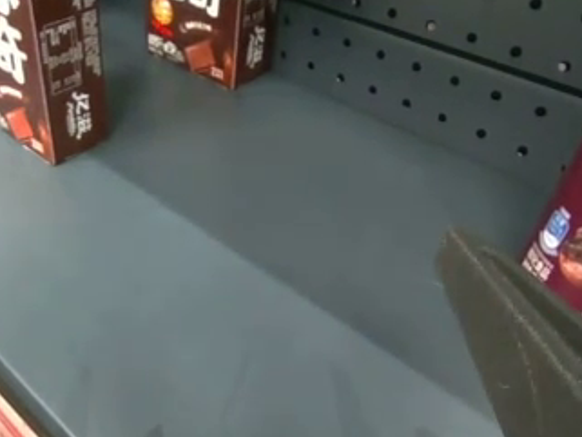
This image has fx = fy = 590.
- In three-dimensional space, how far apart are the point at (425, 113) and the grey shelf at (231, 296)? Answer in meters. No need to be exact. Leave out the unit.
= 0.18
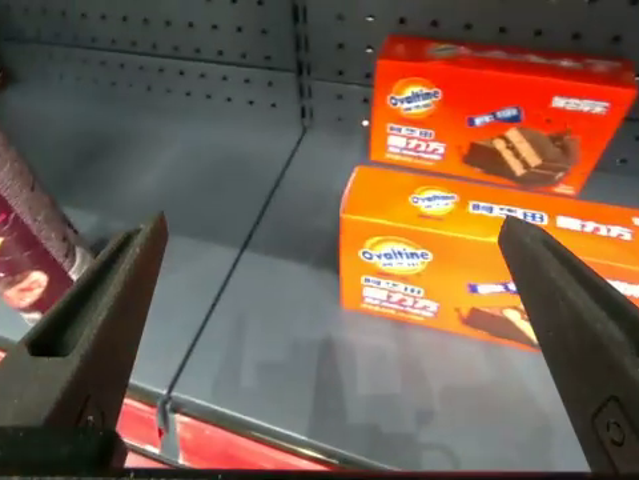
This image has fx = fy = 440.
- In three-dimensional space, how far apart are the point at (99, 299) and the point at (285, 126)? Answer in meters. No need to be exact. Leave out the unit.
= 0.35
